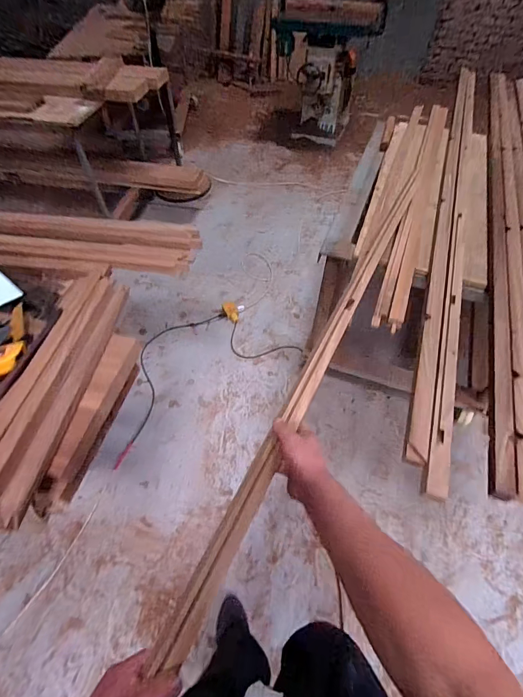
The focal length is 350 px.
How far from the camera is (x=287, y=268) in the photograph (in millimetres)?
2042

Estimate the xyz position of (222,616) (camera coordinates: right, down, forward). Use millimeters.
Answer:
(-124, 845, 1107)

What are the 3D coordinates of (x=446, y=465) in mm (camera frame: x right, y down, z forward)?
(337, 213, 639)

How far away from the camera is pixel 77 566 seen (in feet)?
3.95

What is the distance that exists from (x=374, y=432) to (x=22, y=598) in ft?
4.53

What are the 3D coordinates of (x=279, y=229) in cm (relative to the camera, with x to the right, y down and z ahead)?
(11.8, -77.9, 230.5)

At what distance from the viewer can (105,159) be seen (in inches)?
79.67

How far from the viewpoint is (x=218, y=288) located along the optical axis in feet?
6.29

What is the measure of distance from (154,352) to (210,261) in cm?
67.5

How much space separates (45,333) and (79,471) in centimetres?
27.6

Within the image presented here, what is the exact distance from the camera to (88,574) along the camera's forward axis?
47.10 inches

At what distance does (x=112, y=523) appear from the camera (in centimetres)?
128.3

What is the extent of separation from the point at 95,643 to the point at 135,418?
2.449 feet

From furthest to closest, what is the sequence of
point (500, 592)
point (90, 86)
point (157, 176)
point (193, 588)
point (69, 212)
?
point (157, 176) > point (69, 212) > point (90, 86) > point (500, 592) > point (193, 588)

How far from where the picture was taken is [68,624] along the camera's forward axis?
1131 mm

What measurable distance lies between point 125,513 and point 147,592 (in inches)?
10.64

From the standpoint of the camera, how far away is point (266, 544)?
1238 mm

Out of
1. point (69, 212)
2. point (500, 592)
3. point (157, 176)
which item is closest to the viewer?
point (500, 592)

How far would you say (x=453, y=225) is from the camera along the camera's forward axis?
1070 millimetres

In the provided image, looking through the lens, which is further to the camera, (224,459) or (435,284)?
(224,459)

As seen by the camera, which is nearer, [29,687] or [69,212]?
[29,687]

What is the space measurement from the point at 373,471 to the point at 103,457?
1075 millimetres

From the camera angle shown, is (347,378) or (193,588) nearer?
(193,588)
